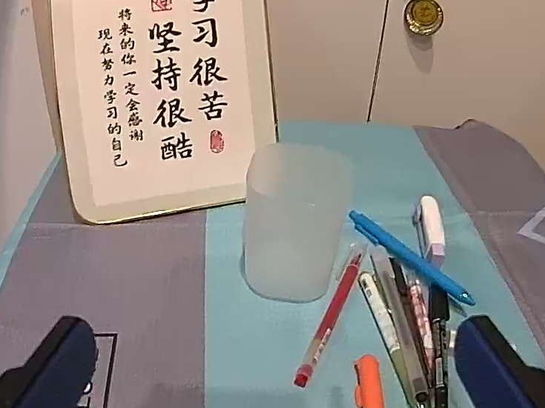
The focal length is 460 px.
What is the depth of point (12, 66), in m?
0.619
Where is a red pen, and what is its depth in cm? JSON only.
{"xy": [351, 270], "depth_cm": 35.4}
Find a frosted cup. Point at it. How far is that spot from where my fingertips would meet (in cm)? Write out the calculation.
Where the fingertips would meet: at (280, 312), depth ~ 13.1 cm
Frosted cup: at (276, 213), depth ~ 27.8 cm
Ahead = object depth - fingertip depth = 27.8 - 13.1 = 14.7 cm
Right of the fingertips ~ -0.3 cm
Down from the fingertips ~ -2.3 cm
Straight-line distance = sqrt(ahead**2 + right**2 + down**2) = sqrt(14.7**2 + (-0.3)**2 + (-2.3)**2) = 14.9 cm
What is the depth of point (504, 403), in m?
0.080
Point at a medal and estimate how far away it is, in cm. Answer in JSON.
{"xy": [425, 16], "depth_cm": 64.3}
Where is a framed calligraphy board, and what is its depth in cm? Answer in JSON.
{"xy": [161, 46], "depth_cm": 36.3}
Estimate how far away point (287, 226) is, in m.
0.282
